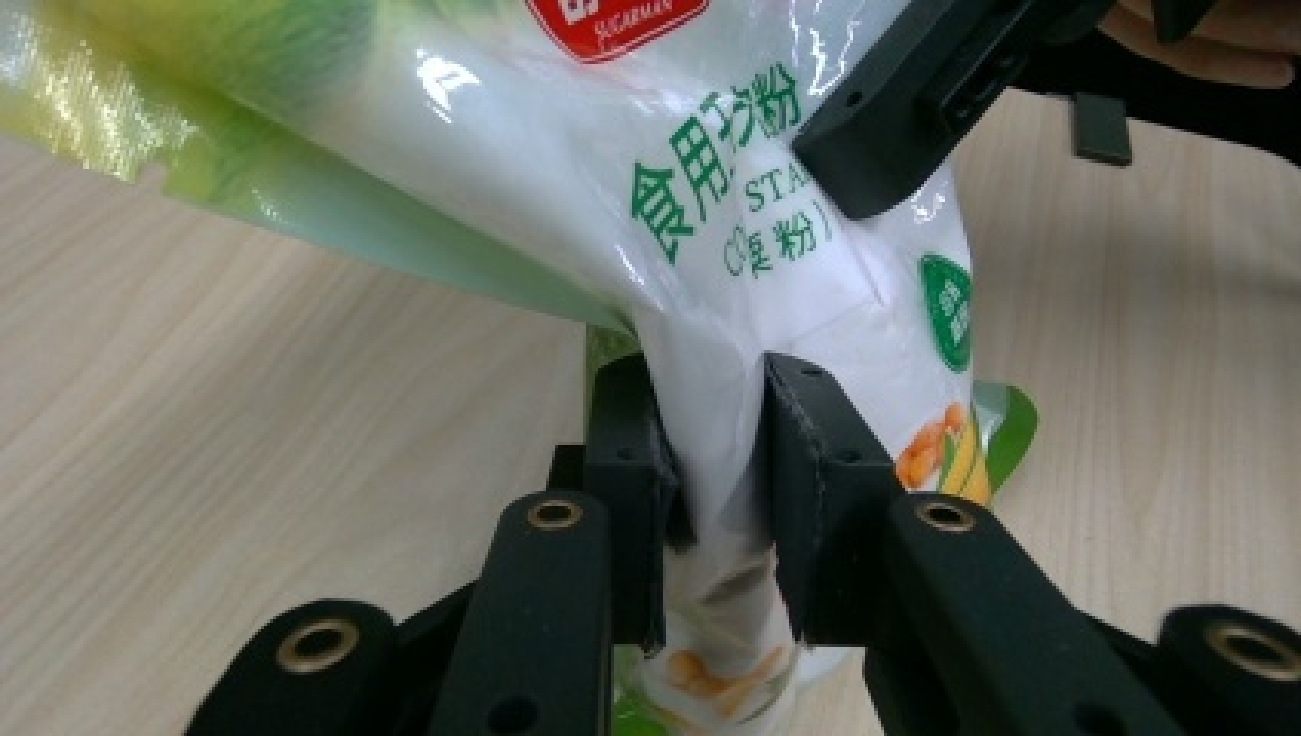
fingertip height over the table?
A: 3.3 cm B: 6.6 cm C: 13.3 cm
B
